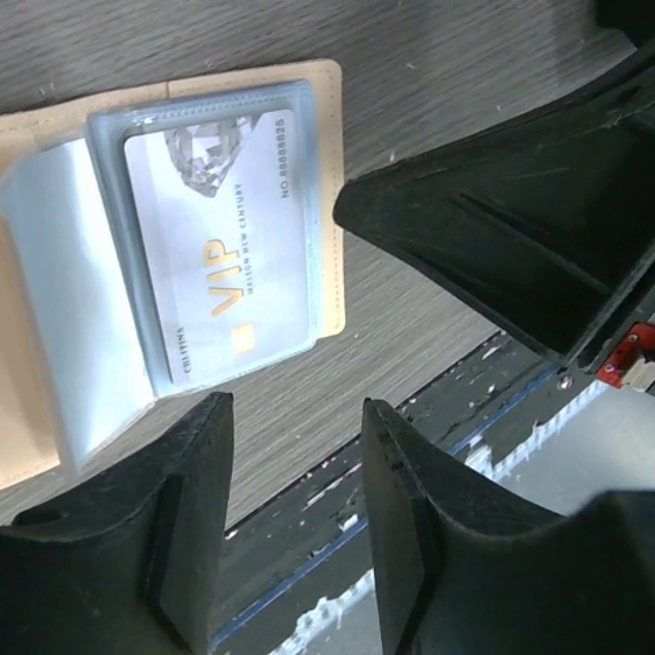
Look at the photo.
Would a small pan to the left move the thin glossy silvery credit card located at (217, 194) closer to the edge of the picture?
No
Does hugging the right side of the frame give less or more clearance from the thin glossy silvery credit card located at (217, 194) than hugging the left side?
More
